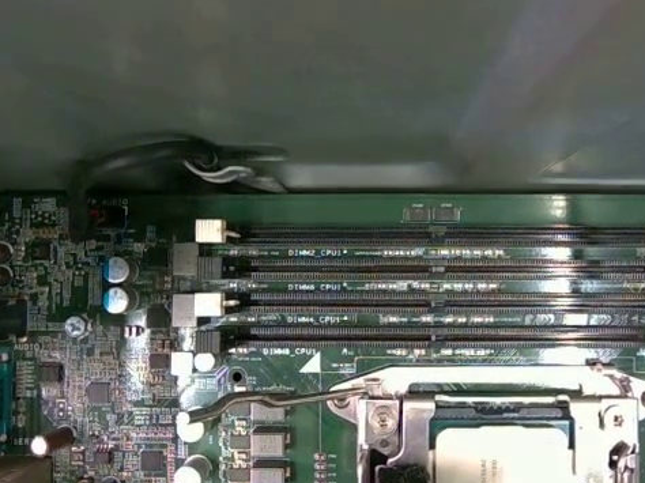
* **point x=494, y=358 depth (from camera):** 6.2 in
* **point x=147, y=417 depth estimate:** 6.5 in
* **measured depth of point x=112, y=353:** 6.6 in
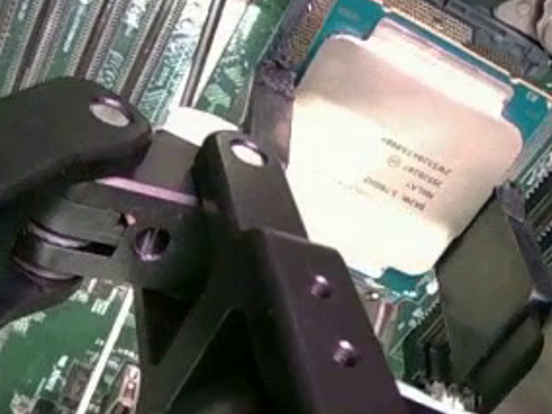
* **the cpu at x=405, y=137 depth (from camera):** 5.6 in
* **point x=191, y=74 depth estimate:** 6.3 in
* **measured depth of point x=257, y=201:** 4.0 in
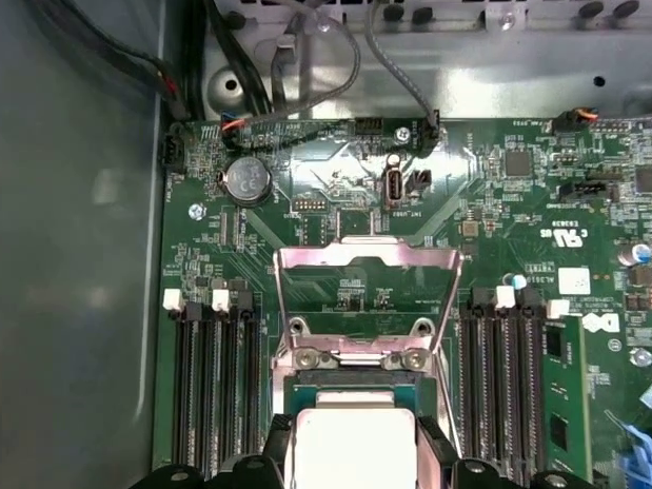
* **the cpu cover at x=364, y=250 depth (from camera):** 5.2 in
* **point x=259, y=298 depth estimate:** 7.3 in
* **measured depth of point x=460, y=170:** 7.5 in
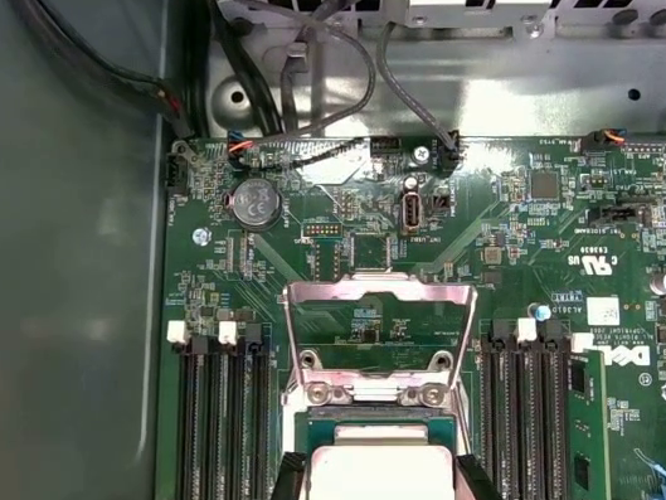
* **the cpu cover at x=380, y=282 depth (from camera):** 6.0 in
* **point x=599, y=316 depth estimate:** 7.9 in
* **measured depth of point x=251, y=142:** 7.8 in
